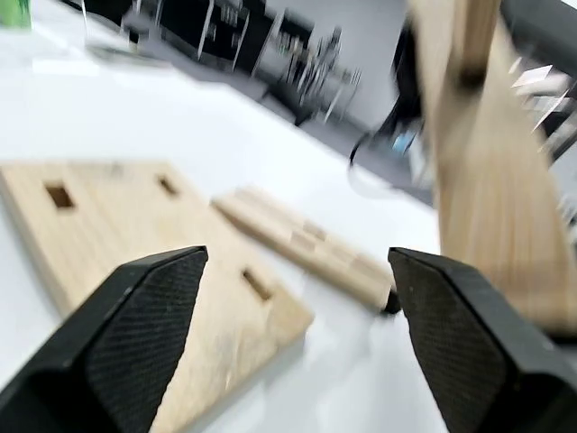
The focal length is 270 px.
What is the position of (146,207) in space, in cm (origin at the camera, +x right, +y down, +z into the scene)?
(-12.7, -2.4, 23.6)

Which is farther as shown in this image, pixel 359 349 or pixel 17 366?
pixel 359 349

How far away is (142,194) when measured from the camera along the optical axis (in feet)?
0.809

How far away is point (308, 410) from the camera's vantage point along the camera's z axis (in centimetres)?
19.1

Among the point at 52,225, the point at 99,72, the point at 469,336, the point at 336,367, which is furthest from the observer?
the point at 99,72

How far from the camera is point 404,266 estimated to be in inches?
3.34

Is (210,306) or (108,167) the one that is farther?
(108,167)

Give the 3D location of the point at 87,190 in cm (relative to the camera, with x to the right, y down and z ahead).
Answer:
(-16.7, -3.7, 22.1)

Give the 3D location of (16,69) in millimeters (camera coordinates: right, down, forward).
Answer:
(-381, -229, 364)

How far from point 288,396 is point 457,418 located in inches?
6.17

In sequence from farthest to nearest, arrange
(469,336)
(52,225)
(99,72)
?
1. (99,72)
2. (52,225)
3. (469,336)

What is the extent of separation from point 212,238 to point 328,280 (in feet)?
0.452

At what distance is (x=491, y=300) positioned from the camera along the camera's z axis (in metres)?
0.057

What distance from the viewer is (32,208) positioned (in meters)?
0.187

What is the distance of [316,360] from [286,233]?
0.457 ft

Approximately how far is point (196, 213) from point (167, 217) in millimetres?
29

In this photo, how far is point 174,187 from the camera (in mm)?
275

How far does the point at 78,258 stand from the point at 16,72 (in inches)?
14.86

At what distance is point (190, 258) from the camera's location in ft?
0.278

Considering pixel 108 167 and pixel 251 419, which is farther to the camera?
pixel 108 167

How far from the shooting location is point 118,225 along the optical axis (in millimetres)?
209

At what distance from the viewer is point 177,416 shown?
0.137 m

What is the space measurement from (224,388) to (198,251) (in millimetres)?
104
